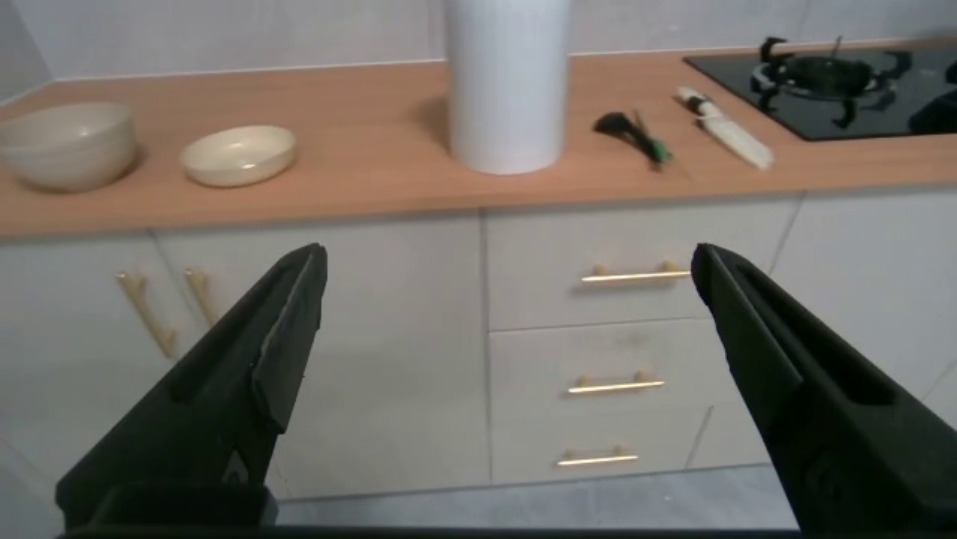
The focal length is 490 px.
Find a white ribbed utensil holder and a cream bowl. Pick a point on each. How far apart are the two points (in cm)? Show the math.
White ribbed utensil holder: at (509, 83), depth ≈ 49.0 cm
Cream bowl: at (63, 145), depth ≈ 50.3 cm
Gap in the image plane ≈ 46.1 cm
Depth gap = 50.3 − 49.0 = 1.3 cm
Total distance = √(gap in the image plane² + depth gap²) = √(46.1² + 1.3²) = 46.1 cm
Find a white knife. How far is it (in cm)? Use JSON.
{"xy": [724, 126], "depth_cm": 62.6}
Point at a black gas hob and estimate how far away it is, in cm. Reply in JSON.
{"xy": [838, 75], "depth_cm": 76.2}
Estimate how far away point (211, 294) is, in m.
0.60
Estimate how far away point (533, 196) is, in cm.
52.3
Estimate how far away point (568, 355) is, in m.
0.70
